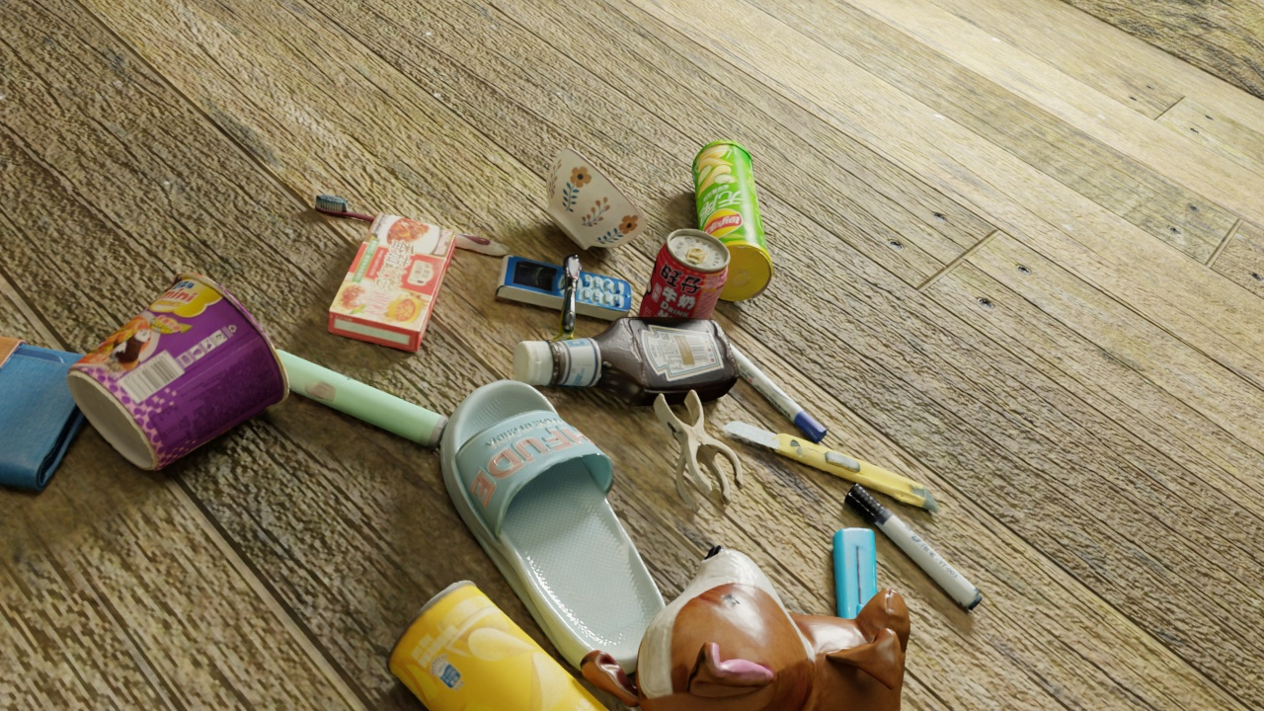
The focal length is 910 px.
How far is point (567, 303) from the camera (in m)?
0.787
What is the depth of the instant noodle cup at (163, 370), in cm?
60.9
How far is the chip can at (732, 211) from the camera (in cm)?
97.5
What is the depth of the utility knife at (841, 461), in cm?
77.8
